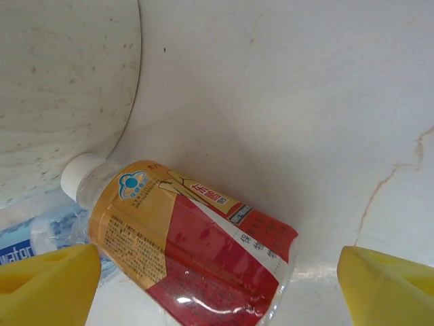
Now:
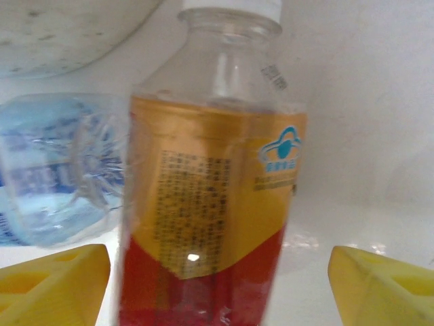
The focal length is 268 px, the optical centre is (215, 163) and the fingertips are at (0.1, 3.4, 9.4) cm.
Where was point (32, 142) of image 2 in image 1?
[50, 236]
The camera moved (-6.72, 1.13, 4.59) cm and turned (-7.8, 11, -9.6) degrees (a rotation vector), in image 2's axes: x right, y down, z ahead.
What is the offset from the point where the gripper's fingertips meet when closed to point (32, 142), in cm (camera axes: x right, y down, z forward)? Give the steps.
Match in image 1: (50, 236)
Lens distortion: small
With the camera's turn undone = (50, 236) rotated by (7.8, -11, 9.6) degrees = (-35, 170)
Disparity in x = -35 - 32 = -67 px
Pixels from centre = -35 - 215 = -250 px
Depth = (focal length * move right - pixels from centre * move ahead) / disparity = (268 * (-6.72) - (-250) * 4.59) / (-67) = (-1800.96 - (-1147.5)) / (-67) = -653.46 / (-67) = 9.8 cm
Right of the camera = (x - centre x) * depth / focal length = (32 - 215) * 9.8 / 268 = -6.7 cm
Down from the camera = (y - centre y) * depth / focal length = (142 - 163) * 9.8 / 268 = -0.8 cm
From the fingertips = (right, down, depth) - fingertips = (-6.7, -0.8, 9.8) - (0.1, 3.4, 9.4) = (-6.8, -4.2, 0.4) cm
Between the fingers? no
